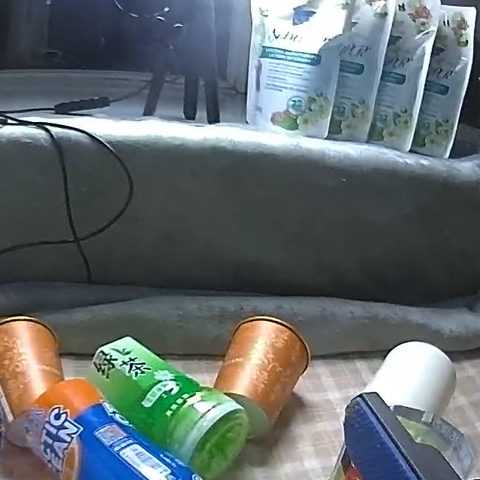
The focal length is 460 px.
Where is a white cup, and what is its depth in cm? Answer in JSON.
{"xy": [414, 378], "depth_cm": 31.7}
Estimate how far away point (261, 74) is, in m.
0.520
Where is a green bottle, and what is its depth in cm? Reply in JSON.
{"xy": [201, 426], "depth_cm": 28.0}
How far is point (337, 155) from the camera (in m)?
0.427
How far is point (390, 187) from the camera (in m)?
0.439
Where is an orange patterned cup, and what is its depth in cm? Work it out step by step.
Position in the image: (267, 358)
Edges: (225, 354), (291, 392)
Size in the image = √((291 − 225)² + (392 − 354)²) = 76 px
Actual size ≈ 6.1 cm
Distance = focal length × actual size / size in the image = 460 × 6.1 / 76 = 36.9 cm
